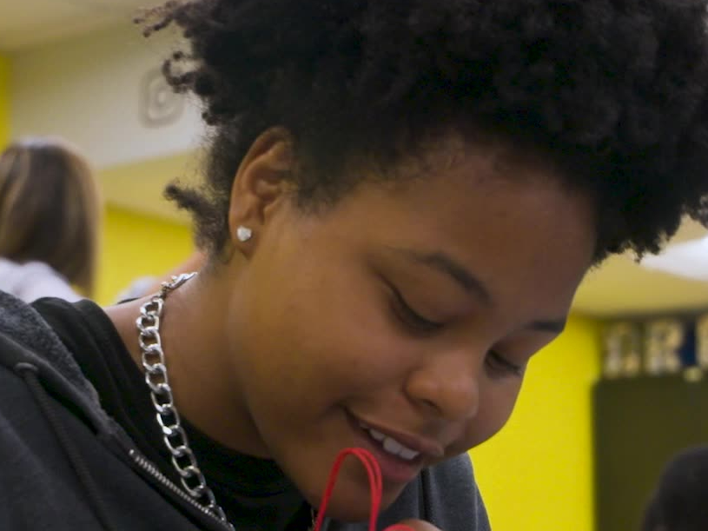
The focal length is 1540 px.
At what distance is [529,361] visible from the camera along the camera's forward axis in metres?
1.07

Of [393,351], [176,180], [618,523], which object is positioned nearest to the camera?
[393,351]

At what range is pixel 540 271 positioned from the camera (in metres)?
0.98

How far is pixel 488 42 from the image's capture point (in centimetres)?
98

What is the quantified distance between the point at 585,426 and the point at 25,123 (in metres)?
4.00

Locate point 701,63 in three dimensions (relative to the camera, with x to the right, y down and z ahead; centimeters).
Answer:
(24, -14, 108)

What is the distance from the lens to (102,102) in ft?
17.6

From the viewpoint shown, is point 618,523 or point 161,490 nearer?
point 161,490

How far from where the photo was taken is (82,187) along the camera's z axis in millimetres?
2747

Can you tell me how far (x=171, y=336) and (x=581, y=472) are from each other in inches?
292

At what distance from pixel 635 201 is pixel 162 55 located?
43 centimetres

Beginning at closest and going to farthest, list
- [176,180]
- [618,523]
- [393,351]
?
[393,351] → [176,180] → [618,523]

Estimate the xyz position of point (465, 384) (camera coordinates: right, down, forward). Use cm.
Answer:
(7, 7, 95)

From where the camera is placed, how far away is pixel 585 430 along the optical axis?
840 cm

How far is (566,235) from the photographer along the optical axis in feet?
3.28

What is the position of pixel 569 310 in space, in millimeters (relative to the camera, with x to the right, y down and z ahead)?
(148, 31, 1053)

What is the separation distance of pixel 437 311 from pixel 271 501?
270 millimetres

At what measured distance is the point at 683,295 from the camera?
26.0 feet

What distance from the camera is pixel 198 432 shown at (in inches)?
44.0

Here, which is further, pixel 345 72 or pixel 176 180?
pixel 176 180

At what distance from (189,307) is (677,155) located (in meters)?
0.37

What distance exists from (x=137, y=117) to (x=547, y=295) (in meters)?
4.40

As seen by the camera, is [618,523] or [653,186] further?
[618,523]
